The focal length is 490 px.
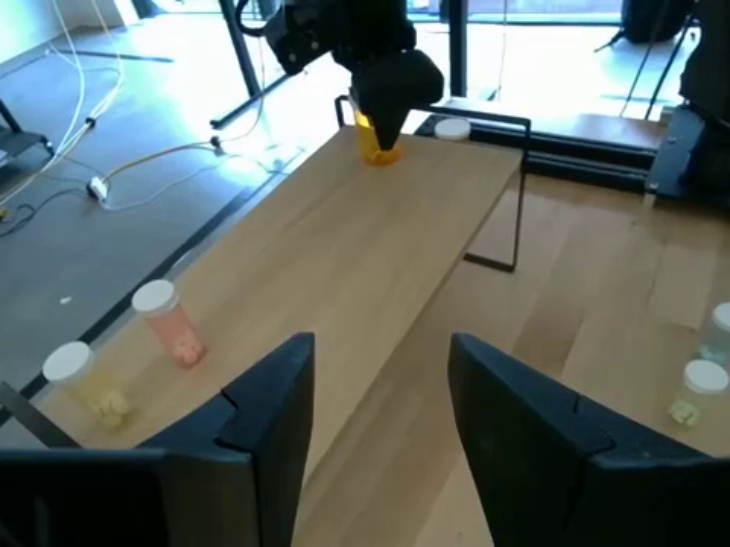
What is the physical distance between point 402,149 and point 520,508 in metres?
0.46

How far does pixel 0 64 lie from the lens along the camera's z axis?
161.00 inches

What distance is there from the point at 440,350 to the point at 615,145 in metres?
0.40

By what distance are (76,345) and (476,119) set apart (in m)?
0.57

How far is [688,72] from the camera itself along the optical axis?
0.52m

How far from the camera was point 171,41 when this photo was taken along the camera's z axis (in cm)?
438.2

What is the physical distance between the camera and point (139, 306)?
11.51 inches

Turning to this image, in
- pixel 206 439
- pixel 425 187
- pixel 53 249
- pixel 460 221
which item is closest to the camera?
pixel 206 439

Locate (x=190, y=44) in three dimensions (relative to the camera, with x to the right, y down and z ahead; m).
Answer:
(-1.527, -2.003, 4.218)

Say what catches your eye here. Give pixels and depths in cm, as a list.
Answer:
- pink bottle (169, 322): 30.3 cm
- yellowish bottle (85, 382): 27.3 cm
- shelf (347, 260): 39.1 cm

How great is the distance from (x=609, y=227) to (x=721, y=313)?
0.679ft

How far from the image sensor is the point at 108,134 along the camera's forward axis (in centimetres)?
327.2

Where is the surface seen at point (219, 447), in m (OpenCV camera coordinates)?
(-0.018, 0.022, 0.060)

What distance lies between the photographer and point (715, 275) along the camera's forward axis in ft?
1.70

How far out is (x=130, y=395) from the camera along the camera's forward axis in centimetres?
32.5

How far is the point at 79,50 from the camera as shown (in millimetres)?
4518

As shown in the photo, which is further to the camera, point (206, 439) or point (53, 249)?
point (53, 249)

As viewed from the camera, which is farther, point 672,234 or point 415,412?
point 672,234
